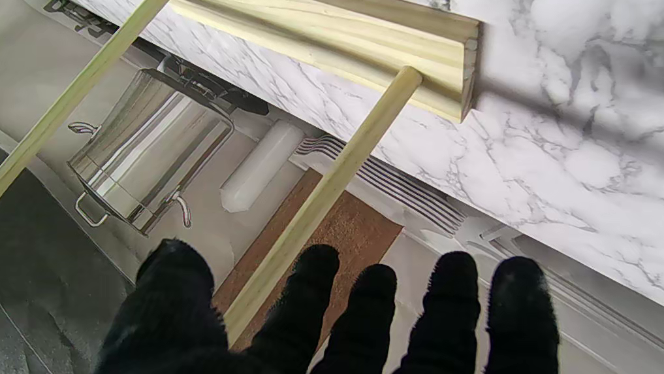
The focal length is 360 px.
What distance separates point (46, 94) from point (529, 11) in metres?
0.85

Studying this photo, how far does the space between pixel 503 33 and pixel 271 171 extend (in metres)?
0.41

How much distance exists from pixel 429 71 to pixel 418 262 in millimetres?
300

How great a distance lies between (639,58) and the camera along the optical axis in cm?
15.2

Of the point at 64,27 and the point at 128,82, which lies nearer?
the point at 128,82

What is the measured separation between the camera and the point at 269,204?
539 mm

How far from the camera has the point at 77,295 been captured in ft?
1.76

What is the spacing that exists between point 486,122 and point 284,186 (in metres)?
0.34

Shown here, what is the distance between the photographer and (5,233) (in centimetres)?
61.8

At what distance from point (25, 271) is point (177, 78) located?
1.406ft

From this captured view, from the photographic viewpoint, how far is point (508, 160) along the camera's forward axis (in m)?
0.28

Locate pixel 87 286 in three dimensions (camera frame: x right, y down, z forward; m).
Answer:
(-0.386, 0.157, 0.537)

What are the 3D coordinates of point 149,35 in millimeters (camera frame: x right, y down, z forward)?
(-322, -266, 638)

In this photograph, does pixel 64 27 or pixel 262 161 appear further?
pixel 64 27

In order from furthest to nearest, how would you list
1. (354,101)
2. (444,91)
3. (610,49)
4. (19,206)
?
(19,206) → (354,101) → (444,91) → (610,49)

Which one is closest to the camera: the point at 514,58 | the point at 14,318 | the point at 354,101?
the point at 514,58

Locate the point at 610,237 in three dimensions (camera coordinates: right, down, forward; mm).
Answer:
(228, 41, 294)

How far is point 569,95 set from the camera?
192 mm

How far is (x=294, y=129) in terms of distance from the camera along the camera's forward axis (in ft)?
1.85

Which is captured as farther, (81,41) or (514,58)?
(81,41)

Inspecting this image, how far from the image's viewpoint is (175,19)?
0.47 meters

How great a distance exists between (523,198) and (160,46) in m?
0.65

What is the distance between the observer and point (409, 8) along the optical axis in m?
0.20
